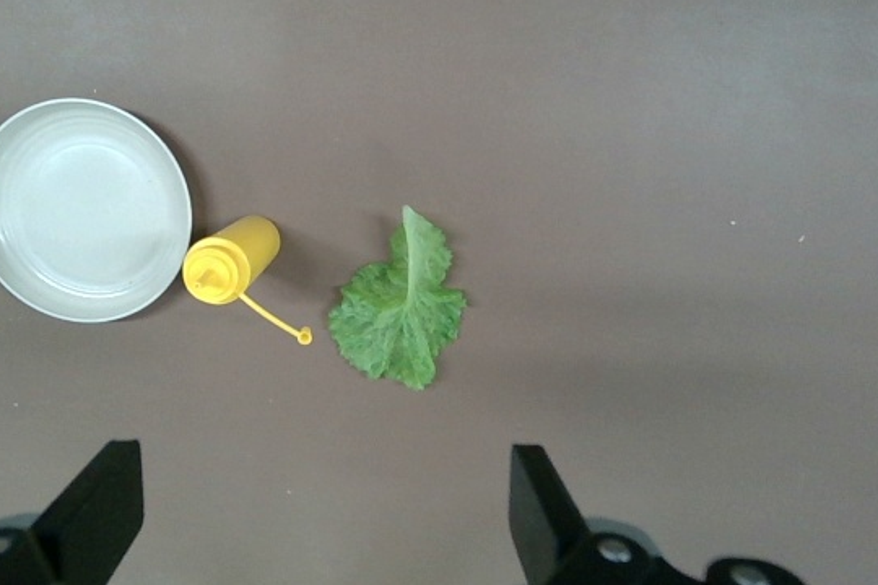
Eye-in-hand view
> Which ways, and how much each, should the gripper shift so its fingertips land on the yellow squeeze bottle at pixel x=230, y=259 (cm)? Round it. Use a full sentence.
My fingers reach the yellow squeeze bottle at pixel x=230, y=259 once I move 8 centimetres to the left, 1 centimetre up and 27 centimetres forward.
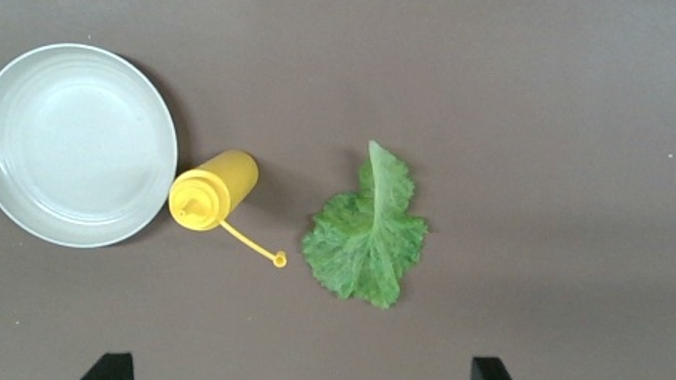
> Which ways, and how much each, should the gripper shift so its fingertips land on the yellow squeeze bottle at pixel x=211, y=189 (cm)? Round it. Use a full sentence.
My fingers reach the yellow squeeze bottle at pixel x=211, y=189 once I move 9 centimetres to the left, 1 centimetre up and 27 centimetres forward.
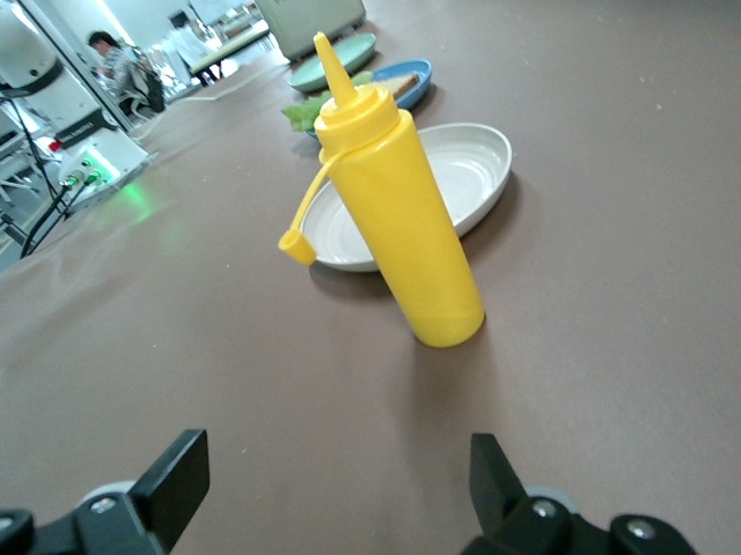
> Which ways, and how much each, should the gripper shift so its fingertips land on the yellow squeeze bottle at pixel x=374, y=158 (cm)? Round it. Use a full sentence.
My fingers reach the yellow squeeze bottle at pixel x=374, y=158 once I move 1 centimetre to the right, 11 centimetres up and 4 centimetres forward.
